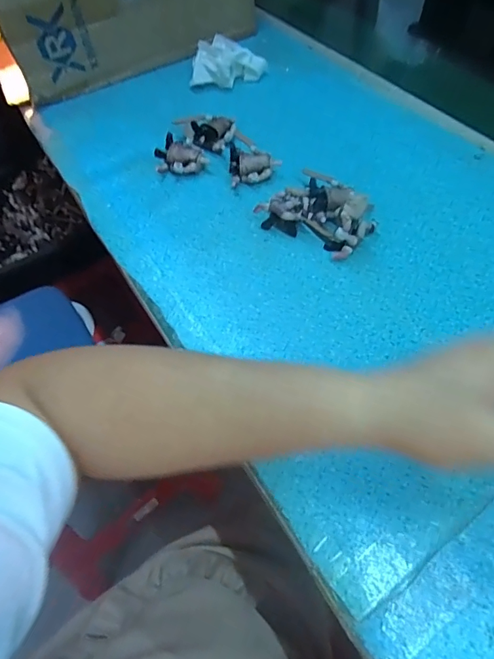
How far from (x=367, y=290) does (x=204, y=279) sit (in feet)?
0.517

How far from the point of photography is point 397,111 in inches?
22.76

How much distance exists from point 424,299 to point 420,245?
6.5 centimetres

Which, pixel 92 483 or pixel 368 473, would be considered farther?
pixel 92 483

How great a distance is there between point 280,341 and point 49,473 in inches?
8.68

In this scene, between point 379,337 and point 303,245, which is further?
point 303,245

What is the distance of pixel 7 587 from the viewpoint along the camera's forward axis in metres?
0.188

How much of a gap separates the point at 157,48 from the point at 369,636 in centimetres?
74.1

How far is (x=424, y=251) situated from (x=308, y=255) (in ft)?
0.369

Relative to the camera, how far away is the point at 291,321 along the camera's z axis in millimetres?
406

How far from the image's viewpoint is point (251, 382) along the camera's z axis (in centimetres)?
25.4

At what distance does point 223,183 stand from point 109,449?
0.356 m

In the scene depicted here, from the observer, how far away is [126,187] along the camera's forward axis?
53.3 centimetres

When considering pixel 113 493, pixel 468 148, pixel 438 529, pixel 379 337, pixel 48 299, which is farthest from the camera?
pixel 113 493

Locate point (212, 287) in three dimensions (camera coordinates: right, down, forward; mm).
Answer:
(-34, -41, 439)

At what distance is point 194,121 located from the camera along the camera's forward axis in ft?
1.786

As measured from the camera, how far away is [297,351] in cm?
38.9

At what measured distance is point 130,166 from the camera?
0.557m

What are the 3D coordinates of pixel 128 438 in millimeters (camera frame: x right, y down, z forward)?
(-69, 63, 260)

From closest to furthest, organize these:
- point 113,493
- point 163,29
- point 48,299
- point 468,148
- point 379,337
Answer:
point 379,337 < point 468,148 < point 163,29 < point 48,299 < point 113,493

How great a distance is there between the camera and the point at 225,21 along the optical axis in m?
0.667

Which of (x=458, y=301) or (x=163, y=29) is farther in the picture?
(x=163, y=29)

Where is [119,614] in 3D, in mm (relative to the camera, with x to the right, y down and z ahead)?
(-119, 266, 420)
